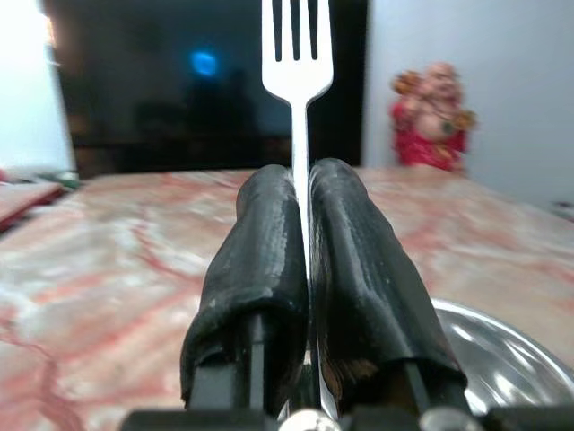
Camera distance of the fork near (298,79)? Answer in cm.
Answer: 11.6 cm.
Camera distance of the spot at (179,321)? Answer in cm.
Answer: 33.5 cm.
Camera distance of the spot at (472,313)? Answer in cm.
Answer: 25.4 cm.
